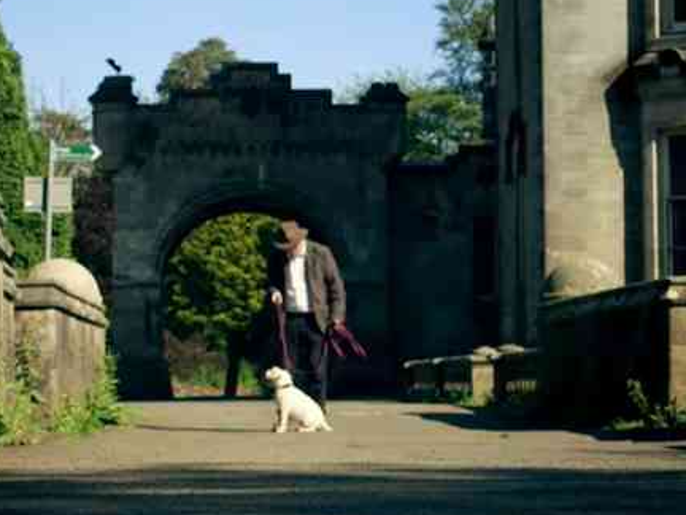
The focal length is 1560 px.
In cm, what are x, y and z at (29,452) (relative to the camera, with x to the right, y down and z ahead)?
(-167, 104, 825)

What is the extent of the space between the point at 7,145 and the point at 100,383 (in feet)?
39.8

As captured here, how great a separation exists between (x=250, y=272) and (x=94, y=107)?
18.0m

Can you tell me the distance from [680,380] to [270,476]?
17.1 ft

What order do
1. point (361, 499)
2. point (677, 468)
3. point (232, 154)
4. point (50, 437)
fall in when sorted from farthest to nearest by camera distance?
point (232, 154), point (50, 437), point (677, 468), point (361, 499)

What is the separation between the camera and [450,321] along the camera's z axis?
35149 mm

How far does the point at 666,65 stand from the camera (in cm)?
2045

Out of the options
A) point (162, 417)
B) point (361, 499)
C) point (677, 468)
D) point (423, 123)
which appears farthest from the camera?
point (423, 123)

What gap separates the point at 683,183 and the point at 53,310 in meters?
12.5

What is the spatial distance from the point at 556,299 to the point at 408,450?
7.41 m

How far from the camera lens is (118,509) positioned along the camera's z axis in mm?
5012

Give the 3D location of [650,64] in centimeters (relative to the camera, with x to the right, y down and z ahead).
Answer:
(402, -252, 2058)

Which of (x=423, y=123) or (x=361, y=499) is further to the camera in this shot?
(x=423, y=123)

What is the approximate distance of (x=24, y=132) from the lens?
25719mm

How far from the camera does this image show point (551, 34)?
21.1 m

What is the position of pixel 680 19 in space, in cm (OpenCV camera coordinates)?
(448, -315, 2092)

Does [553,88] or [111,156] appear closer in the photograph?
[553,88]

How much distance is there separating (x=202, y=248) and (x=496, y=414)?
3652cm

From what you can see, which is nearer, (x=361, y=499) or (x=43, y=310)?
(x=361, y=499)

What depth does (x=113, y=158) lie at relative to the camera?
34528 millimetres

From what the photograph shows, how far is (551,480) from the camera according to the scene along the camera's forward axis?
6.23 meters

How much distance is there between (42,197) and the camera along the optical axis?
61.7 ft

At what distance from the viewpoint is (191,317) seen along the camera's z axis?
51.1m
